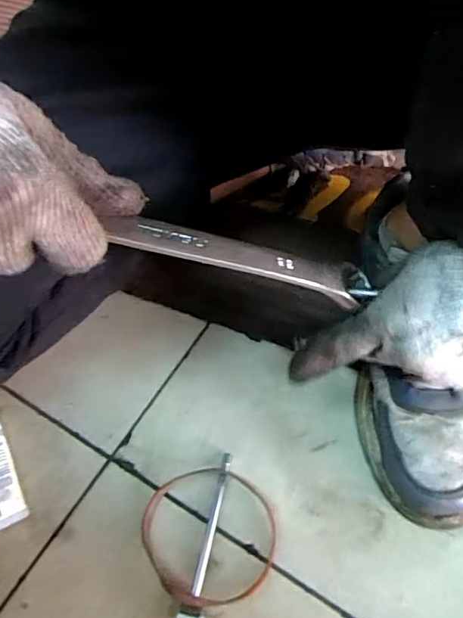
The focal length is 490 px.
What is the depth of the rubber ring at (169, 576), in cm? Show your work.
Opposite edges: (209, 466), (209, 609)
Real span ≈ 9.6 cm
Apparent span = 609 − 466 = 143 px
Distance = focal length × real span ÷ apparent span = 490 × 9.6 ÷ 143 = 32.9 cm
